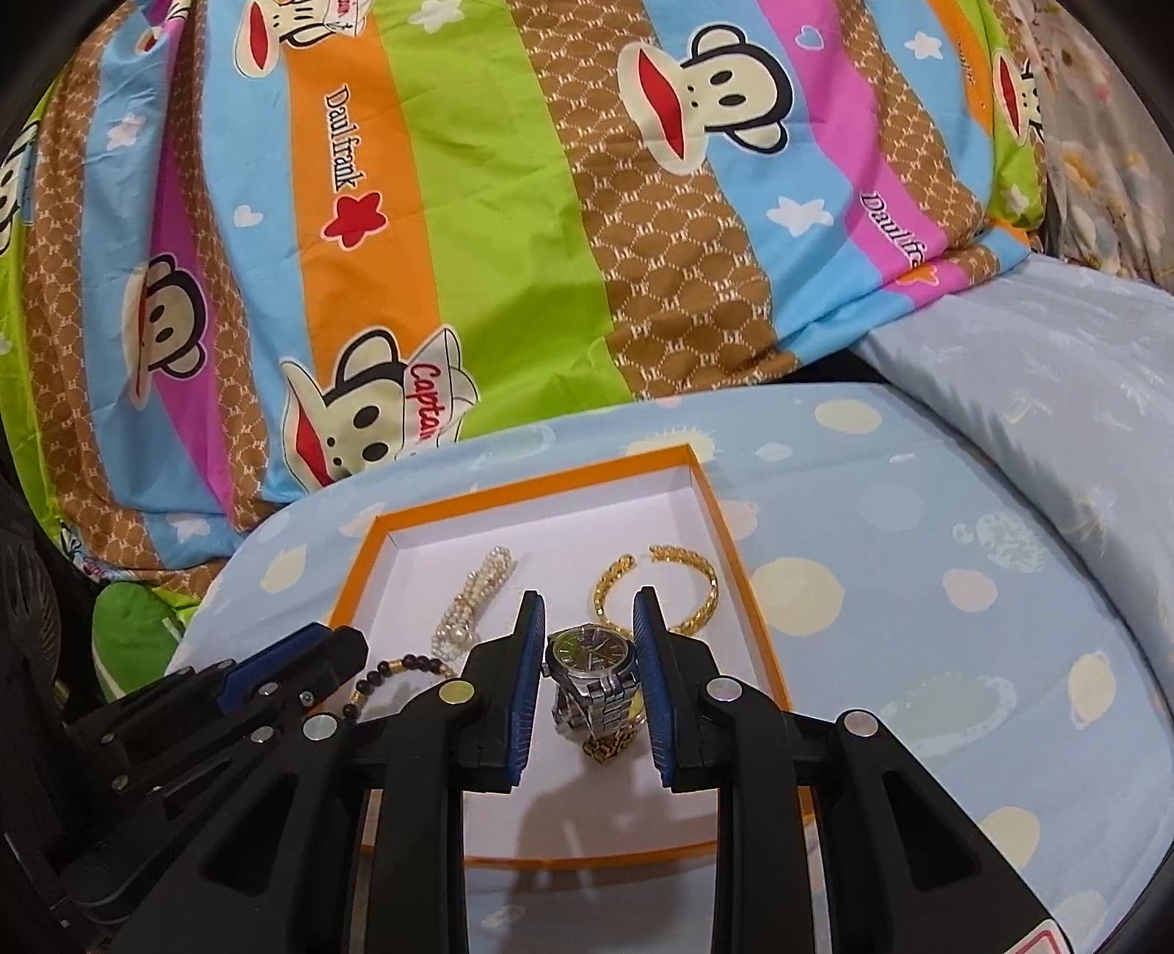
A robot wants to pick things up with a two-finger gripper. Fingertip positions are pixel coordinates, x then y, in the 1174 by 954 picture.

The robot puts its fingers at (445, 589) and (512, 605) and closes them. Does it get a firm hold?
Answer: Yes

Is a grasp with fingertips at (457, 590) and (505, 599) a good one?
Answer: Yes

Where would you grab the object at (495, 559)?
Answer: [[452, 592], [503, 601]]

